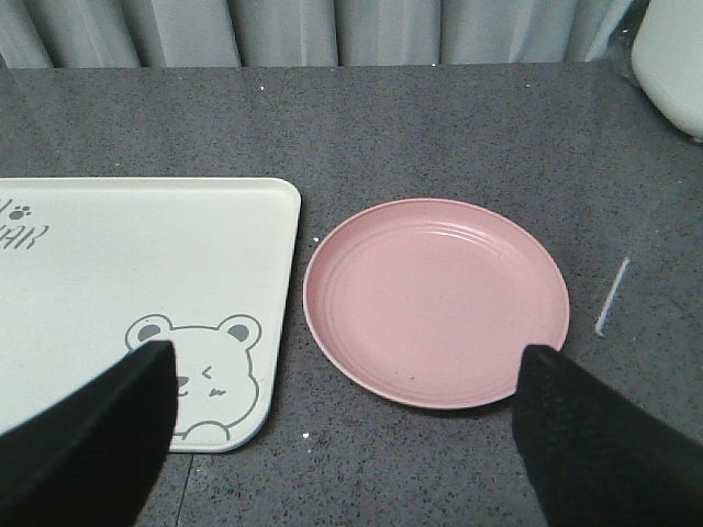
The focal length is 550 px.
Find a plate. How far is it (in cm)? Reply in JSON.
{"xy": [428, 293], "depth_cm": 44.1}
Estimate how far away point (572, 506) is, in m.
0.10
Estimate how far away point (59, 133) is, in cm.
62.7
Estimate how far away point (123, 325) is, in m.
0.43
